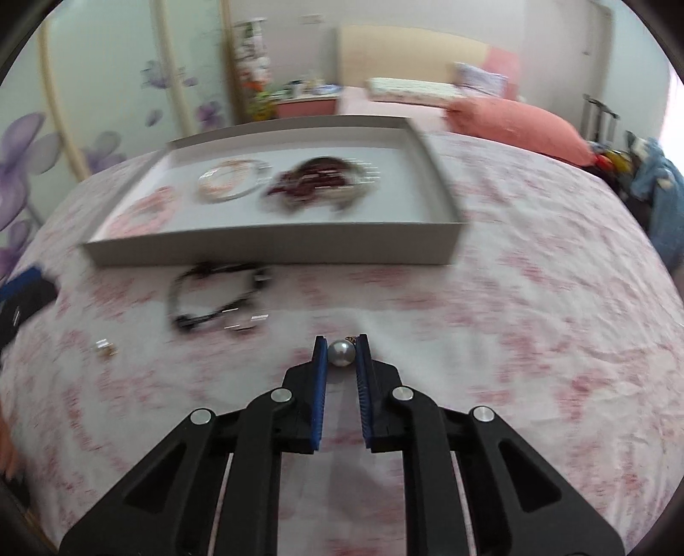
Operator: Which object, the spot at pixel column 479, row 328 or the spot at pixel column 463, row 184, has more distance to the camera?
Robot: The spot at pixel column 463, row 184.
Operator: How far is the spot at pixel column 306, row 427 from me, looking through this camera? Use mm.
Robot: 62 millimetres.
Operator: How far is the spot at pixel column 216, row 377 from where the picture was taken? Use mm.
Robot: 120 millimetres.
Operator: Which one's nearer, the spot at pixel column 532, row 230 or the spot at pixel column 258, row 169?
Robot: The spot at pixel column 532, row 230.
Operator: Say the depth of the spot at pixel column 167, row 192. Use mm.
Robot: 222 millimetres.
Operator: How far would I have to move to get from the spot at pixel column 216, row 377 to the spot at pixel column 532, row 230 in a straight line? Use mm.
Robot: 259 millimetres.
